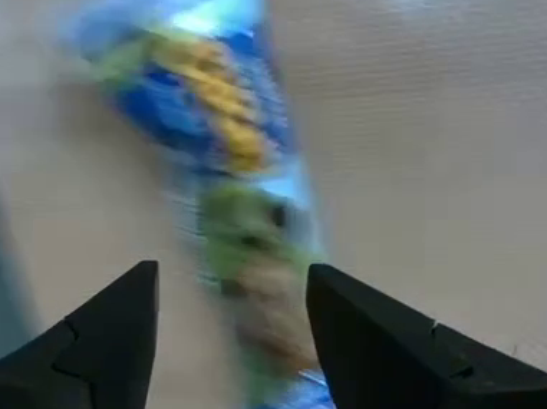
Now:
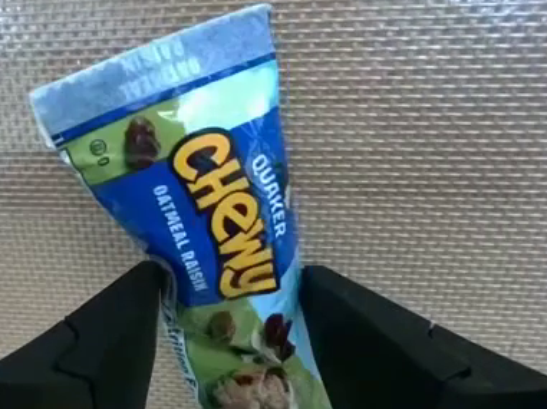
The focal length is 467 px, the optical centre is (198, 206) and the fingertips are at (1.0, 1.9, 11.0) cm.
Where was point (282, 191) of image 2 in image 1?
[281, 90]
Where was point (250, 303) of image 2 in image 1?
[260, 187]
